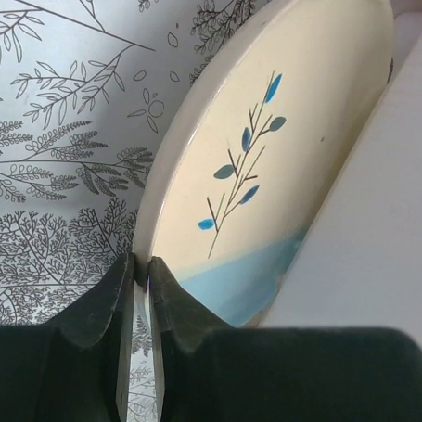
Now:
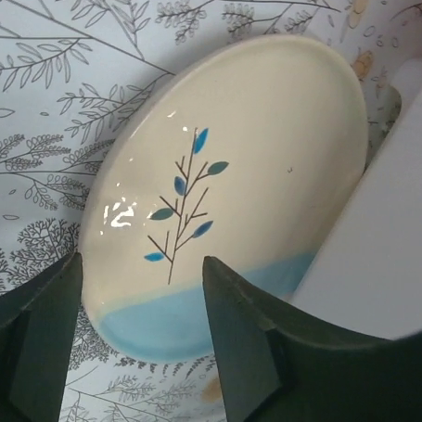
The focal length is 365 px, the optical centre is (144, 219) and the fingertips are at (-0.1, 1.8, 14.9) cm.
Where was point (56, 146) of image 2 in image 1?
[15, 133]
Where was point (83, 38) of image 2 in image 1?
[31, 10]
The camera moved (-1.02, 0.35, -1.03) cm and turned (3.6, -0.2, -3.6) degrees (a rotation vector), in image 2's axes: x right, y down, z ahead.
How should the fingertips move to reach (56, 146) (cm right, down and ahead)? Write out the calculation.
Same point in image 1: (15, 133)
Lens distortion: small
With the camera's turn undone = (15, 133) rotated by (-3.6, 0.2, 3.6) degrees = (23, 149)
Parallax in x = 23 − 56 = -33 px
Pixels from centre = 23 − 144 = -121 px
Depth = (focal length × move right − pixels from centre × move ahead) ÷ parallax = (365 × (-1.02) − (-121) × (-1.03)) ÷ (-33) = (-372.3 − 124.63) ÷ (-33) = -496.93 ÷ (-33) = 15.1 cm
Right of the camera = (x − centre x) × depth ÷ focal length = (56 − 144) × 15.1 ÷ 365 = -3.6 cm
Down from the camera = (y − centre y) × depth ÷ focal length = (146 − 219) × 15.1 ÷ 365 = -3.0 cm
From the fingertips = (right, down, depth) − fingertips = (-3.6, -3.0, 15.1) − (-0.1, 1.8, 14.9) = (-3.5, -4.8, 0.2) cm
Between the fingers? no
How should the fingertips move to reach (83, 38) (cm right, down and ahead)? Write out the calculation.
Same point in image 1: (31, 10)
Lens distortion: small
With the camera's turn undone = (31, 10) rotated by (-3.6, 0.2, 3.6) degrees = (48, 33)
Parallax in x = 48 − 83 = -35 px
Pixels from centre = 48 − 144 = -96 px
Depth = (focal length × move right − pixels from centre × move ahead) ÷ parallax = (365 × (-1.02) − (-96) × (-1.03)) ÷ (-35) = (-372.3 − 98.88) ÷ (-35) = -471.18 ÷ (-35) = 13.5 cm
Right of the camera = (x − centre x) × depth ÷ focal length = (83 − 144) × 13.5 ÷ 365 = -2.3 cm
Down from the camera = (y − centre y) × depth ÷ focal length = (38 − 219) × 13.5 ÷ 365 = -6.7 cm
From the fingertips = (right, down, depth) − fingertips = (-2.3, -6.7, 13.5) − (-0.1, 1.8, 14.9) = (-2.2, -8.5, -1.4) cm
Between the fingers? no
